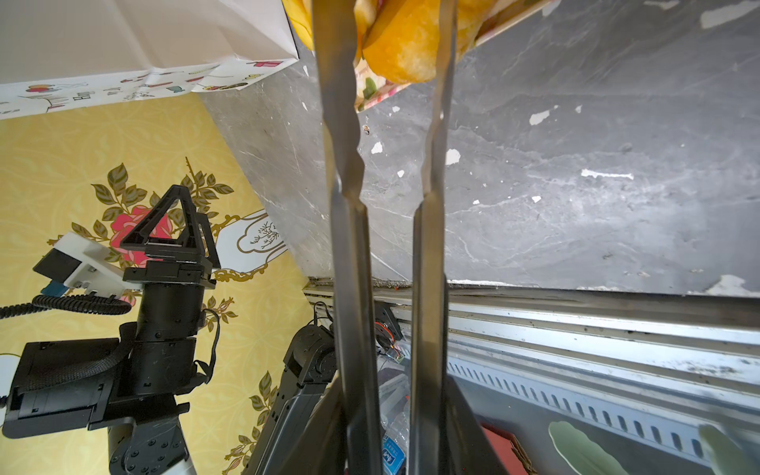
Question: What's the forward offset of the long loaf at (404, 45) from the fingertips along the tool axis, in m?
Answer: That'd be 0.116m.

